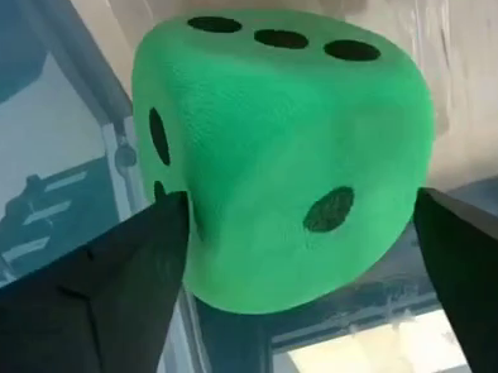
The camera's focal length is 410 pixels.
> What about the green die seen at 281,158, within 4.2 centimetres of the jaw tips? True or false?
true
